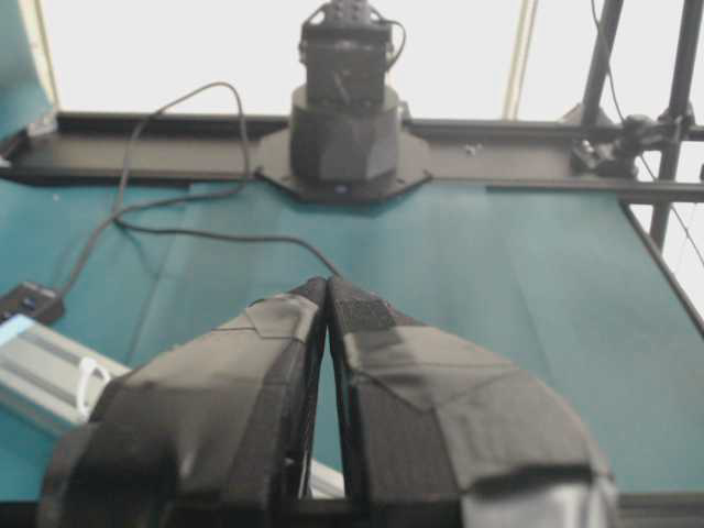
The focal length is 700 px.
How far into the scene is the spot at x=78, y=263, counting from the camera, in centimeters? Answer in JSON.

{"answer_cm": 65.8}

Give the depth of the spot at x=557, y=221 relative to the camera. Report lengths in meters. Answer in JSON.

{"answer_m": 0.746}

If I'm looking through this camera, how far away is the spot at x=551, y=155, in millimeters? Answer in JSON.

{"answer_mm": 885}

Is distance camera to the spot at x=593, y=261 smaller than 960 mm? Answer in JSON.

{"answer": true}

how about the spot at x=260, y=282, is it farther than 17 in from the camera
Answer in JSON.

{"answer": true}

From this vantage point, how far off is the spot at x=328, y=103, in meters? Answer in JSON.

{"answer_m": 0.749}

